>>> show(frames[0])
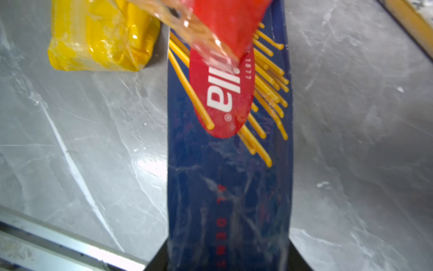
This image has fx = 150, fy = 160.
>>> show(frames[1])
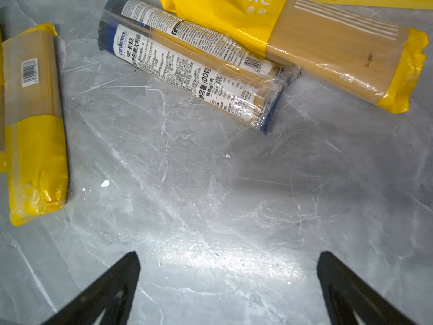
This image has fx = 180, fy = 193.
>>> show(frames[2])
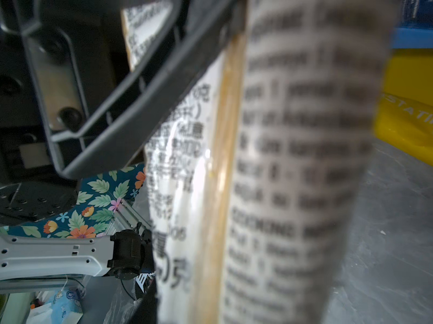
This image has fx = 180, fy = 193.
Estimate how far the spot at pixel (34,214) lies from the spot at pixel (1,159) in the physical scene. Straight-line distance, the spot at pixel (1,159) to the spot at pixel (34,214): 0.145 m.
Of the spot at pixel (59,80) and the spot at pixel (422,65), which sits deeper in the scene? Between the spot at pixel (59,80) and the spot at pixel (422,65), the more distant from the lens is the spot at pixel (422,65).
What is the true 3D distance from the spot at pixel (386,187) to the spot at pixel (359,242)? The vector from the spot at pixel (386,187) to the spot at pixel (359,242) has a length of 0.095 m.
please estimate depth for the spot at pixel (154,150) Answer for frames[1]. The depth of the spot at pixel (154,150) is 0.251 m.
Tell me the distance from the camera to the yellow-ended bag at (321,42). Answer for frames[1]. The depth of the yellow-ended bag at (321,42) is 0.181 m.
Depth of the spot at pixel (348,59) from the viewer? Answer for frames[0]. The spot at pixel (348,59) sits 0.145 m from the camera.
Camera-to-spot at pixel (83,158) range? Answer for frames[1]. Relative to the camera, the spot at pixel (83,158) sits at a depth of 0.277 m.
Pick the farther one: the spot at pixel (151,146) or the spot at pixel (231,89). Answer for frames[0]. Ranking the spot at pixel (151,146) and the spot at pixel (231,89) by depth, the farther comes out as the spot at pixel (151,146).
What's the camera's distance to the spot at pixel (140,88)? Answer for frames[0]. By my estimate, the spot at pixel (140,88) is 0.141 m from the camera.
